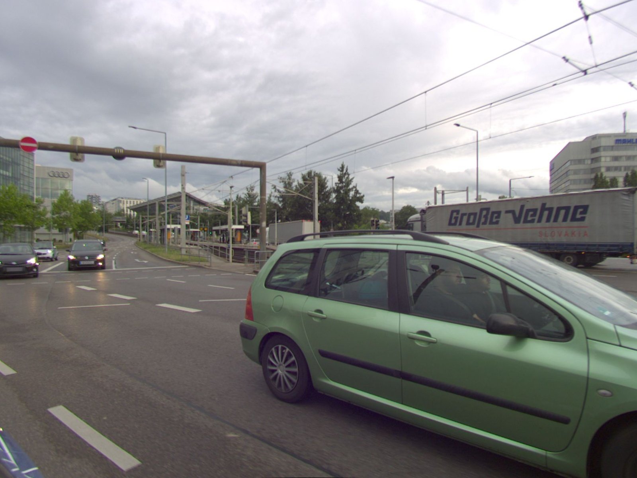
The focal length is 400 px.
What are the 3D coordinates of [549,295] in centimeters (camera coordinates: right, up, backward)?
(201, -48, -349)

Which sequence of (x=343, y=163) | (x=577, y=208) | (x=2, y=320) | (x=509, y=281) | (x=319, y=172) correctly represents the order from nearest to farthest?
(x=509, y=281) < (x=2, y=320) < (x=577, y=208) < (x=343, y=163) < (x=319, y=172)

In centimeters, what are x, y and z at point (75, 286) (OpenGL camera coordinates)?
(-820, -156, -1327)

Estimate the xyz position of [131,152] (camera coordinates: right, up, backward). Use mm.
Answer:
(-8111, 3640, -17049)

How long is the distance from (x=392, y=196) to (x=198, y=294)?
15.3m

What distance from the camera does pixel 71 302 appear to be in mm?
9750

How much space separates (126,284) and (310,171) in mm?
54486

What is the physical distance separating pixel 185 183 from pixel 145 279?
18.4 meters

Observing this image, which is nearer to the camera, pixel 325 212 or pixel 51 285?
pixel 51 285

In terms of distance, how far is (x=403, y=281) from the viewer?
295cm

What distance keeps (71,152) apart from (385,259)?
17675mm

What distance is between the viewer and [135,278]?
16258 millimetres

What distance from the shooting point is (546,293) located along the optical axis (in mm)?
3493

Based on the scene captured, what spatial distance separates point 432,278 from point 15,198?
67.5 m

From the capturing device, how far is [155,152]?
57.7 ft

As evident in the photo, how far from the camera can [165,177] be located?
121ft

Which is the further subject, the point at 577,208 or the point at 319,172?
the point at 319,172

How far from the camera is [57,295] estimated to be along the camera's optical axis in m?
11.1

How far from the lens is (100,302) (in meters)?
9.85

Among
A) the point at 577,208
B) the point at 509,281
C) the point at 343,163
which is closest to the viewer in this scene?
the point at 509,281

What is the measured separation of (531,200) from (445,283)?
24285 millimetres

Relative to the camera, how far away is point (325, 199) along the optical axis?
6620cm

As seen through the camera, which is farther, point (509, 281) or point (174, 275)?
point (174, 275)
